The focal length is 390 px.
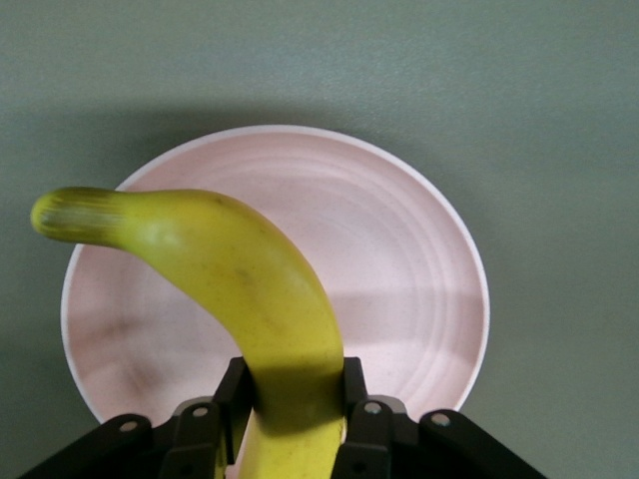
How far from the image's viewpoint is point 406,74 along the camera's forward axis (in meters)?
0.17

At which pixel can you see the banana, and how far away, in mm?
(241, 289), 128 mm

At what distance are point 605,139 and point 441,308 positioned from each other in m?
0.12

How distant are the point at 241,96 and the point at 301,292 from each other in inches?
3.73

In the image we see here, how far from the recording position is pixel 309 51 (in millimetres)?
167

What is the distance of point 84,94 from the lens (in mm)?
166

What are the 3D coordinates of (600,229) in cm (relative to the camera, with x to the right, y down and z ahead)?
(14.7, -0.6, 20.2)

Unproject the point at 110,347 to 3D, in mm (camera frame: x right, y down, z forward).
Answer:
(-107, 54, 194)

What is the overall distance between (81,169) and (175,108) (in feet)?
0.17

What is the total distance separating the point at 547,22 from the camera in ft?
0.56

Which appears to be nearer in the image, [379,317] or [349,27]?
[349,27]

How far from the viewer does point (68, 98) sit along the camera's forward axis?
0.17 metres

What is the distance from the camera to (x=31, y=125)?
0.17 meters

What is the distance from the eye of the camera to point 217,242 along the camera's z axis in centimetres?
12.4

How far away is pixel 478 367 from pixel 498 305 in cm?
3.7

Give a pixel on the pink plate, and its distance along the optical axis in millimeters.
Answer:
[399, 259], 194 millimeters

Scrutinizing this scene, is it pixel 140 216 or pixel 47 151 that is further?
pixel 47 151

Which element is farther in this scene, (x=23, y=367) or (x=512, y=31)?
(x=23, y=367)

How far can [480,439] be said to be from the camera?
101mm
